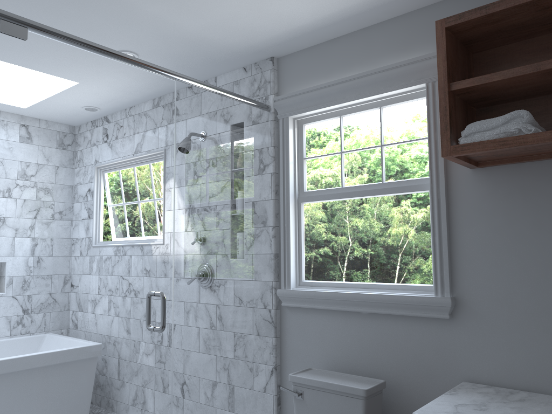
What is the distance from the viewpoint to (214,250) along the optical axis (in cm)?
559

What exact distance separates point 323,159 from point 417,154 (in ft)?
9.84

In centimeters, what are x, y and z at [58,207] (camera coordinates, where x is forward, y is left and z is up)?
(606, 276, -1)

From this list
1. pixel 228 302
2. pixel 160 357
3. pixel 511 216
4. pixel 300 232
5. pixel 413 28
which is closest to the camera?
pixel 511 216

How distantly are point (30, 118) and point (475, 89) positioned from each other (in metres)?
6.09

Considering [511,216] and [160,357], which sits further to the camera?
[160,357]

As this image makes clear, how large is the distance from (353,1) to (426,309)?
1.51 meters

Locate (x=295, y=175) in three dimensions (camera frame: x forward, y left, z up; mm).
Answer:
(2848, -117, 188)

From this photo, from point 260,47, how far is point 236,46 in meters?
0.14

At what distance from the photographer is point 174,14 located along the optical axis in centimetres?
242

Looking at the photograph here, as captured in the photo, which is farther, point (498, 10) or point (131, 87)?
point (131, 87)

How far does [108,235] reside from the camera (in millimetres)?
13399

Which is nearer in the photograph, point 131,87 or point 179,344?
point 179,344

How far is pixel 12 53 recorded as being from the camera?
5.56 meters

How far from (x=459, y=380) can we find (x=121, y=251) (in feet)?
14.4

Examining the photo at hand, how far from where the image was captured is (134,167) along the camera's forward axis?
6.30 m

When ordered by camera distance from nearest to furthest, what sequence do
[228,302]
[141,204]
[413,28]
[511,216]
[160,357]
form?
[511,216]
[413,28]
[160,357]
[228,302]
[141,204]

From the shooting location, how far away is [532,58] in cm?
203

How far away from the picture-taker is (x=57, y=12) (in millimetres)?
2392

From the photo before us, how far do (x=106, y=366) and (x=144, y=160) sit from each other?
261 centimetres

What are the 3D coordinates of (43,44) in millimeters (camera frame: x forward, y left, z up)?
(5643, 2746, 1918)

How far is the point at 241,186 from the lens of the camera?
634 cm

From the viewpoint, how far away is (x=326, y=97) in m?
2.67
